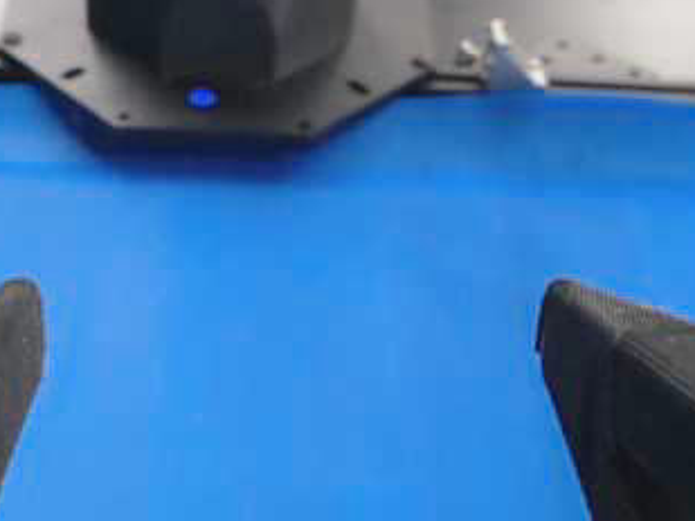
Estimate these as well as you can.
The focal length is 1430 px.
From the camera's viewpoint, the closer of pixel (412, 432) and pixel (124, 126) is pixel (412, 432).
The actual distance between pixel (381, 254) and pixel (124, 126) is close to twelve centimetres.
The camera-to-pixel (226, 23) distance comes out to sixty-one centimetres.
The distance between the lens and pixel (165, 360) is fifty-four centimetres.
